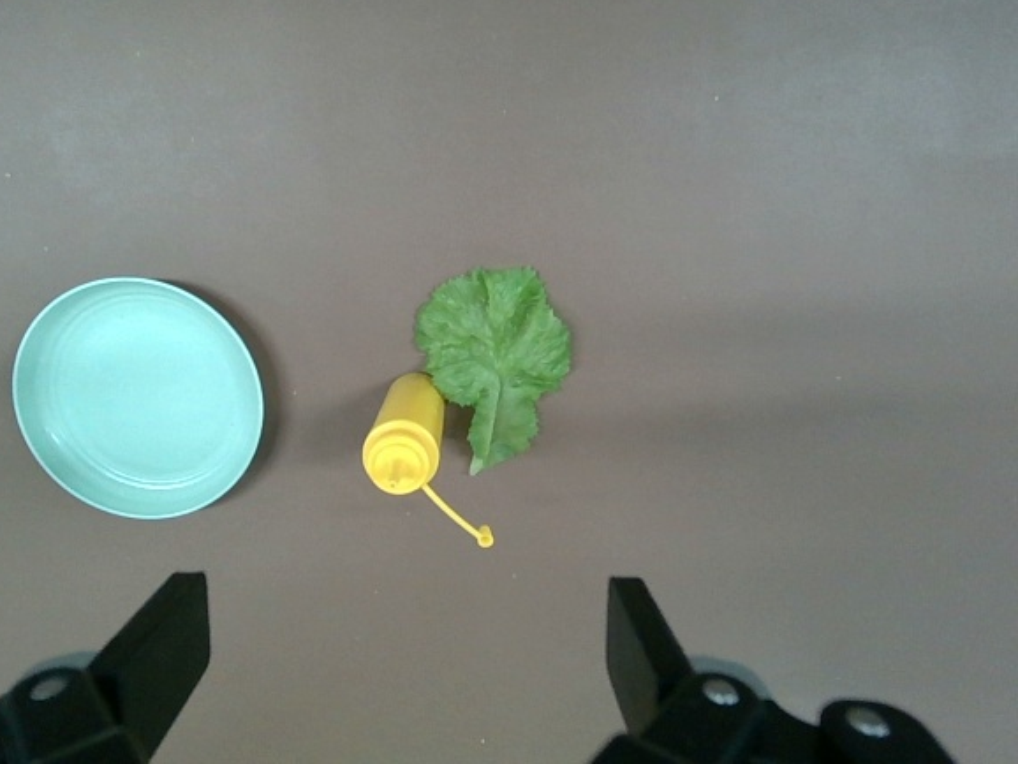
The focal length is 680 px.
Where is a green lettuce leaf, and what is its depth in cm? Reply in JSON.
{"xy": [492, 337], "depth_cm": 53.3}
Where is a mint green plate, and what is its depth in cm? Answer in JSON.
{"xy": [134, 384], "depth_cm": 55.1}
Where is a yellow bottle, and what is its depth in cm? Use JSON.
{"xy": [402, 446], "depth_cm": 40.9}
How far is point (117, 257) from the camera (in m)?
0.537
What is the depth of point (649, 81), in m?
0.505
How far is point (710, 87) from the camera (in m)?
0.506
